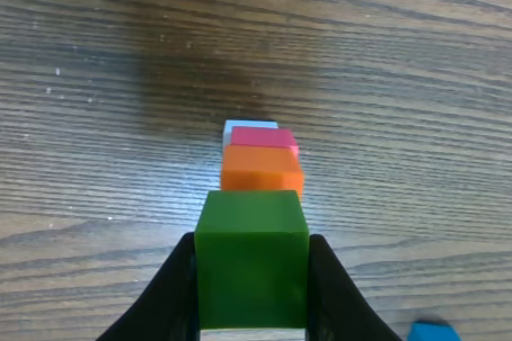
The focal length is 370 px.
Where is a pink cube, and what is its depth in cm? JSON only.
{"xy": [266, 138], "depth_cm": 15.0}
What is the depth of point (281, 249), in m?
0.088
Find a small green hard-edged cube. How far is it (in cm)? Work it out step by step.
Position in the image: (253, 240)
Edge pixels: (198, 260), (307, 258)
Apparent size = sqrt((307 - 198)^2 + (260 - 258)^2) = 109 px
Actual size ≈ 2.6 cm
Distance = focal length * actual size / apparent size = 370 * 2.6 / 109 = 8.8 cm
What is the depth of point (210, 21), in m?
0.177
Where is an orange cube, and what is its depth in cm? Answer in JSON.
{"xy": [263, 175], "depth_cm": 12.4}
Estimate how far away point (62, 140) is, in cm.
19.0
